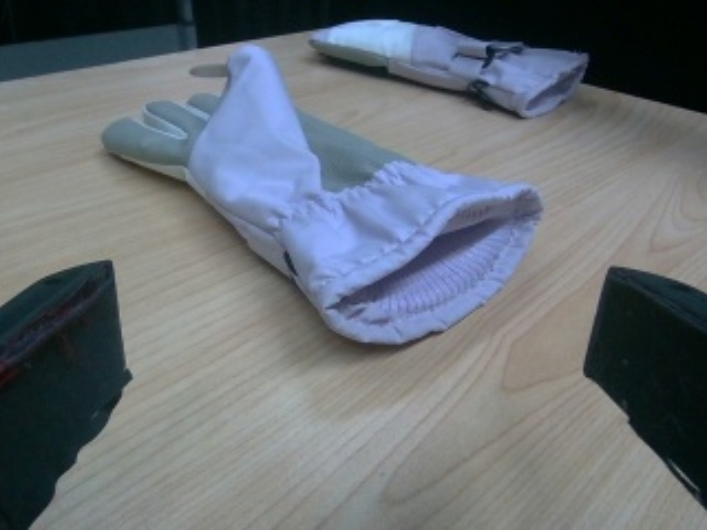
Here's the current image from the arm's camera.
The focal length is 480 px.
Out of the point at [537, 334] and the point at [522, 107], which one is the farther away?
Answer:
the point at [522, 107]
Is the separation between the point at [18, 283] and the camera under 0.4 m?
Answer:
yep
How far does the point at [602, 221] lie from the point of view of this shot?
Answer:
approximately 0.260 m
